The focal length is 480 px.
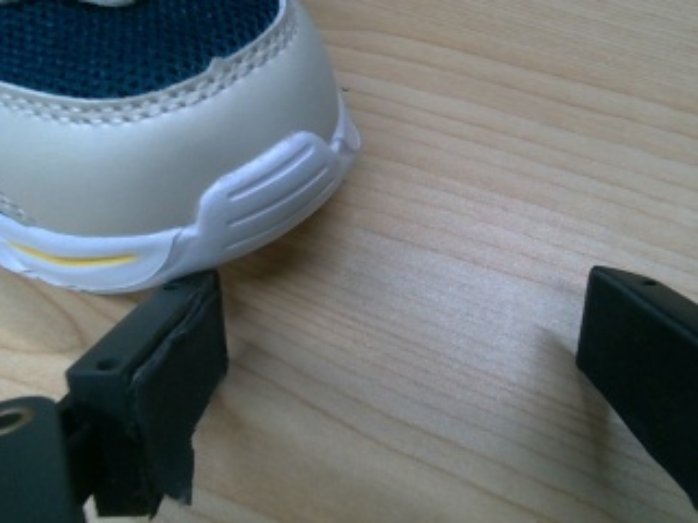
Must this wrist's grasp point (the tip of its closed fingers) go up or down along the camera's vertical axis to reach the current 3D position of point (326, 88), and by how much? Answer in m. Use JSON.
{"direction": "up", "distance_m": 0.036}

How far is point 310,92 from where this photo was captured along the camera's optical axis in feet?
0.284

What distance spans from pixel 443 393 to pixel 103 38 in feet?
0.293

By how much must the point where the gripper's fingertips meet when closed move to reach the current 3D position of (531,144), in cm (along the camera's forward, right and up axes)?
(2.0, 3.9, 3.9)

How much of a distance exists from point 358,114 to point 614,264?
8.0 cm

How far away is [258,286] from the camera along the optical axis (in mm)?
112

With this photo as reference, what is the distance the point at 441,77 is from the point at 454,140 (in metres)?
0.027

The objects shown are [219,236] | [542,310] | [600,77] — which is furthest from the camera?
[600,77]

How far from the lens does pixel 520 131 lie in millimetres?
134

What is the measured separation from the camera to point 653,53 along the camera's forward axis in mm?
150

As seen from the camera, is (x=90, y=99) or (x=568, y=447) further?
(x=568, y=447)

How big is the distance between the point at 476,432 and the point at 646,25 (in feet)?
0.494

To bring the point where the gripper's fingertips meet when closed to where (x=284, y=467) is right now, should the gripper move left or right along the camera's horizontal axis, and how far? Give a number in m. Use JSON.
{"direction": "left", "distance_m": 0.025}

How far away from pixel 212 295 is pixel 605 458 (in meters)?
0.082

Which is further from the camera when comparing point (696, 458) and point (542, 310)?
point (542, 310)

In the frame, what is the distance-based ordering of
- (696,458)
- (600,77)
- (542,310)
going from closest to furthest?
1. (696,458)
2. (542,310)
3. (600,77)

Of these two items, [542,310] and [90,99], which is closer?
[90,99]

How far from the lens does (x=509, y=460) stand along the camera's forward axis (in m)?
0.093

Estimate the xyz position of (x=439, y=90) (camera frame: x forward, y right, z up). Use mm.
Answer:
(143, 28, 52)

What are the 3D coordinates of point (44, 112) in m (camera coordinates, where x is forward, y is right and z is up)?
(0.073, -0.046, 0.023)

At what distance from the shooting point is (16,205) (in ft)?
0.269

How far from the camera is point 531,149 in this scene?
0.131m

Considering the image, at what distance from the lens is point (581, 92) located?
0.142 m

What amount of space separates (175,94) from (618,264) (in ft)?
0.341

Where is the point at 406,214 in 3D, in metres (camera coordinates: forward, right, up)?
(0.121, 0.015, 0.012)

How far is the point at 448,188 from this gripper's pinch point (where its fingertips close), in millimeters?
32

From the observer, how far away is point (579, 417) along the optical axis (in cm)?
9.6
